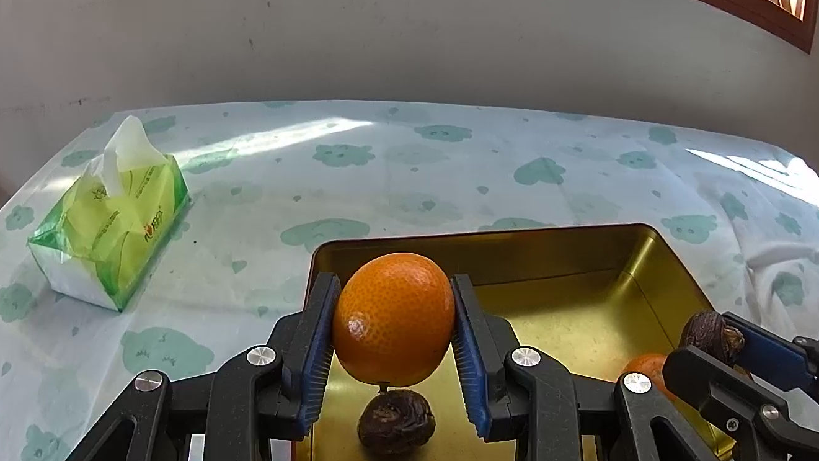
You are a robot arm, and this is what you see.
(1) Tell me if the small orange @ (395, 311) would slide into a 2 cm opening without touching the sides.
Solution: nope
(2) Is the small orange @ (395, 311) nearer the camera than the dark wrinkled fruit @ (398, 420), or is it the reverse?
Solution: the small orange
(3) Estimate, in the real 3D scene, the distance from the dark wrinkled fruit @ (398, 420) to the small orange @ (395, 311). (in cm)
Solution: 9.2 cm
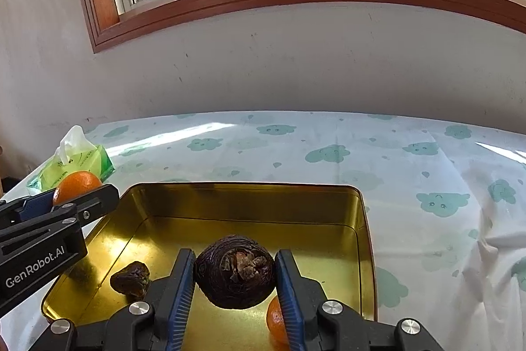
(4) Tell me if the wrinkled dark fruit @ (235, 270) would slide into a 6 cm opening without touching the sides.
Solution: yep
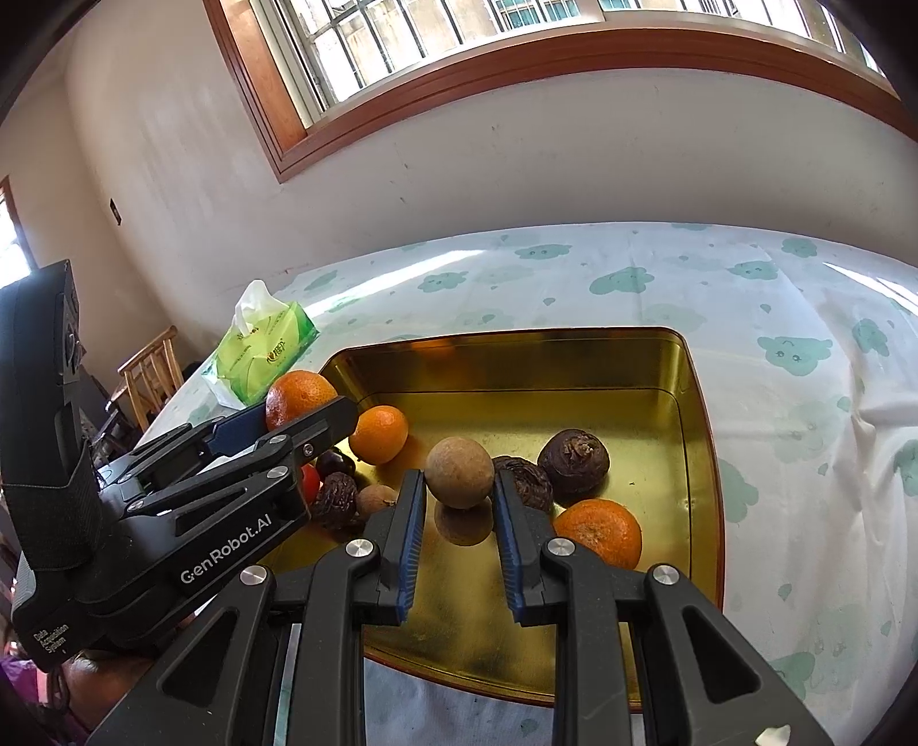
(5) Tell me if the round tan fruit @ (460, 467) would slide into a 0.9 cm opening without touching the sides.
Solution: nope
